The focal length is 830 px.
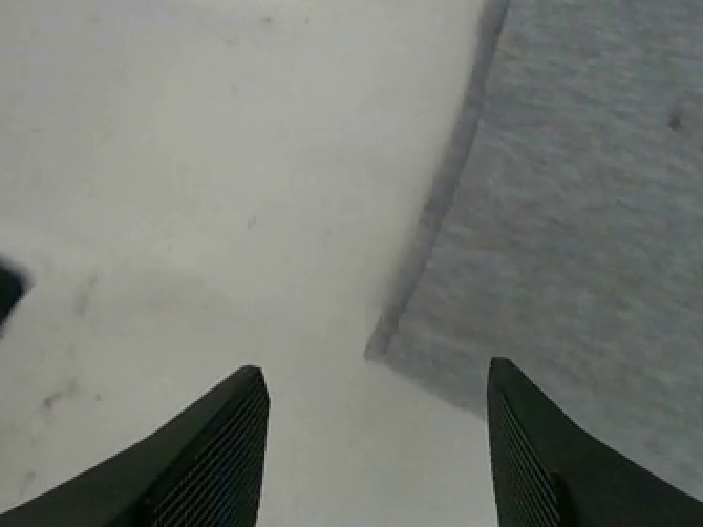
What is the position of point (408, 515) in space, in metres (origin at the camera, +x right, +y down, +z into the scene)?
(0.019, 0.085, 0.275)

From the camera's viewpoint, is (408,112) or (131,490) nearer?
(131,490)

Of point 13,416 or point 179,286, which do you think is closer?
point 179,286

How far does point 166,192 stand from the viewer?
306 mm

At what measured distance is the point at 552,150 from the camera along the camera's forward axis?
242 mm

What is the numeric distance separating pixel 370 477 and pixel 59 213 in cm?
15.9

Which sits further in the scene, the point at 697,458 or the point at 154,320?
the point at 154,320

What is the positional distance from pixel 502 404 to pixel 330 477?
0.570ft

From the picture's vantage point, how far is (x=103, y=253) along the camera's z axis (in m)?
0.321

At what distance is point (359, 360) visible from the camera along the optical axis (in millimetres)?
278

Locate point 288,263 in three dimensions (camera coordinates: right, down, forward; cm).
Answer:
(-2.1, 0.0, 28.6)

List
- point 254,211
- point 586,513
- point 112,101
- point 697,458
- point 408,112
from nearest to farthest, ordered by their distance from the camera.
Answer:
1. point 586,513
2. point 697,458
3. point 408,112
4. point 254,211
5. point 112,101

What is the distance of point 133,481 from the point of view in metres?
0.094

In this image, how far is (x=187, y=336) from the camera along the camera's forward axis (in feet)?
1.009

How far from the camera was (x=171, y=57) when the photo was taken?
0.300 m

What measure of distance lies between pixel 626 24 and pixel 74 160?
20.8cm

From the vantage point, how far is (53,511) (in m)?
0.086

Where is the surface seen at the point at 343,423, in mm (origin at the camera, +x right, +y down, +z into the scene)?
(-3, 55, 283)

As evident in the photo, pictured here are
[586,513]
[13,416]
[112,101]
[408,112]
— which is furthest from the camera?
[13,416]

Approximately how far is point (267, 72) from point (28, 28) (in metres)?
0.110

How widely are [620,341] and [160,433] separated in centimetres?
16.4

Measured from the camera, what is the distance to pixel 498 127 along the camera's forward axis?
0.249m

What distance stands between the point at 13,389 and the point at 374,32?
8.32 inches
